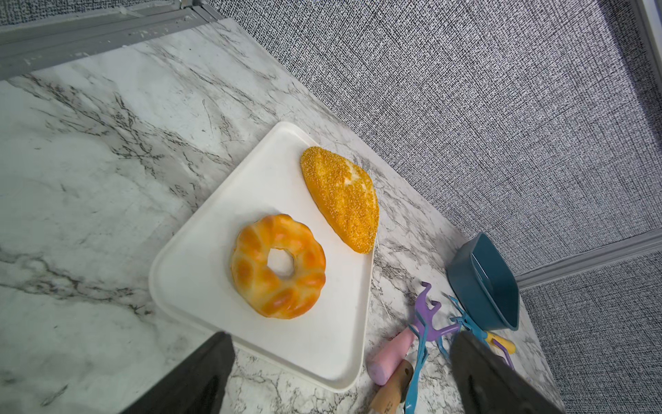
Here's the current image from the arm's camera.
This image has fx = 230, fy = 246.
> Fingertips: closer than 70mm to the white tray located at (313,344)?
no
